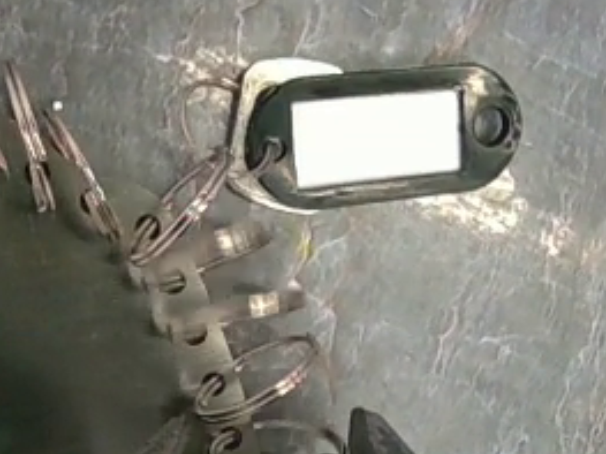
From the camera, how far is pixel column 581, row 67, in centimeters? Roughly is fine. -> 17 cm
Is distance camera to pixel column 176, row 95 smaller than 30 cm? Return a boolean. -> True
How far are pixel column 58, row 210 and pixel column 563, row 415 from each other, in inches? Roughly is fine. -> 4 in
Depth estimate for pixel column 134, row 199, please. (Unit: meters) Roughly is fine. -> 0.15 m
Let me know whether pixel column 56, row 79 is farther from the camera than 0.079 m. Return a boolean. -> True
